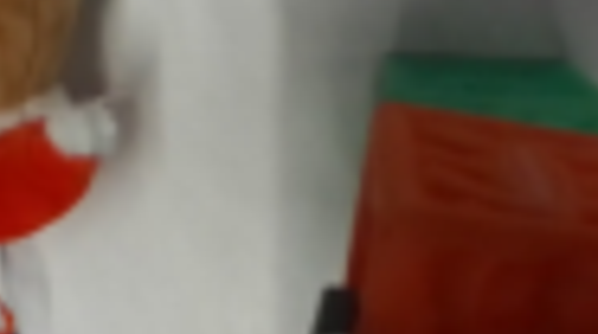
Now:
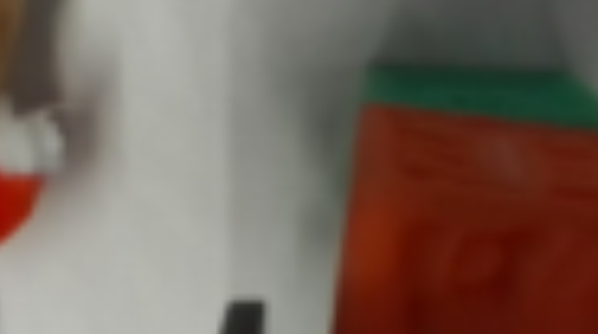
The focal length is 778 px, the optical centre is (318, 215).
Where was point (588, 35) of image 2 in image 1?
[584, 26]
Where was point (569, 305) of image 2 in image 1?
moved
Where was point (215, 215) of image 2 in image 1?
[245, 192]
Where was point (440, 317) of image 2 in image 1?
moved
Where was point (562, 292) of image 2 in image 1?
moved
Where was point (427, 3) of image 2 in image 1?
out of view
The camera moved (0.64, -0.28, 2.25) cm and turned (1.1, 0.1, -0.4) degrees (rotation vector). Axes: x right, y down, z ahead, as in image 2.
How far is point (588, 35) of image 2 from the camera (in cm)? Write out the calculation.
Same point in image 1: (584, 26)
Lens distortion: small
Corrected for the turn = (584, 26) rotated by (-1.1, -0.1, 0.4) degrees = (583, 44)
Disparity in y = 44 - 35 = 9 px, too small to triangulate
Depth by eye ≈ 20.0 cm
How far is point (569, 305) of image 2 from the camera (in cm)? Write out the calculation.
Same point in image 1: it moved, so can't triangulate
Depth by eye ≈ 11.9 cm
